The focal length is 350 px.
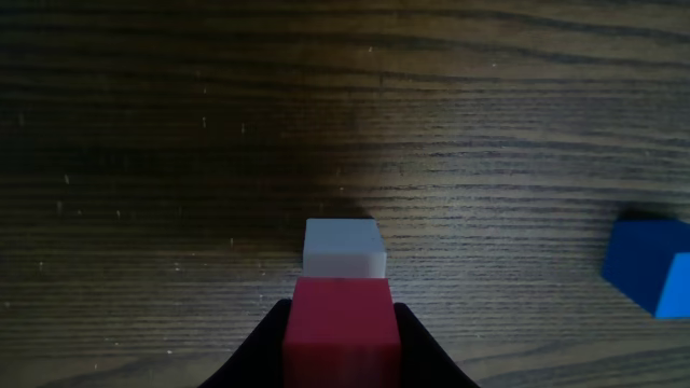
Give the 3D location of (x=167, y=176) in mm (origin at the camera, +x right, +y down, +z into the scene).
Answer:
(-60, -7, 124)

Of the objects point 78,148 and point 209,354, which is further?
point 209,354

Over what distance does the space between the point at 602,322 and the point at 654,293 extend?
4.0 cm

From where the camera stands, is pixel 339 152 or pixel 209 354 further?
pixel 209 354

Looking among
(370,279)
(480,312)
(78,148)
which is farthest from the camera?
(480,312)

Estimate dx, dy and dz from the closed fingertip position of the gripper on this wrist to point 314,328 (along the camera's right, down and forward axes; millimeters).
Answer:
(-5, -6, -18)

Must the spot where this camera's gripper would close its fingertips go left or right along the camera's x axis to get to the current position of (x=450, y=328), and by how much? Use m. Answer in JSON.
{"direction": "right", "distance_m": 0.049}

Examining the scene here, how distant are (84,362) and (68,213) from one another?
6.9cm

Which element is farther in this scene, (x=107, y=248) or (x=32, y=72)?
(x=107, y=248)

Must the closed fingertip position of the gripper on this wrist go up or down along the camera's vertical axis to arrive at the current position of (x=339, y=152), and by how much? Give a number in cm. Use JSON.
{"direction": "up", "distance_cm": 5.1}

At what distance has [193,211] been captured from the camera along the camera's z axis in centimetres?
12.9

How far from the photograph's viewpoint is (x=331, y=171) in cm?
12.6

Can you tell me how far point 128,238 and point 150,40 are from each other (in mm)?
71

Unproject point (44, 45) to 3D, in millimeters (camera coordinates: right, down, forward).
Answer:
(-92, -47, 109)

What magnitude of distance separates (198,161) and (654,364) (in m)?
0.22

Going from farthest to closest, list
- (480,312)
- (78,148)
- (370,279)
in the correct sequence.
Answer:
(480,312) → (78,148) → (370,279)

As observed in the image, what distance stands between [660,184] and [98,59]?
0.20m

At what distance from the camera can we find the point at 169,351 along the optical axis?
0.488ft

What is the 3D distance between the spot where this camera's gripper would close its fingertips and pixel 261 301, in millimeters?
56

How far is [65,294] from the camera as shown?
0.14 meters

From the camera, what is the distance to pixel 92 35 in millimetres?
109

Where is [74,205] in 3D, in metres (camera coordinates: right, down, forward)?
(-0.095, 0.004, 0.126)

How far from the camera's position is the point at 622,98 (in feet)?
0.40

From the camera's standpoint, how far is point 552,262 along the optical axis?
14.2 cm

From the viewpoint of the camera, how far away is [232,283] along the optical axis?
139mm

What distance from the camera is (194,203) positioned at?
128 millimetres

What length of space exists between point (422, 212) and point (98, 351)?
0.15 meters
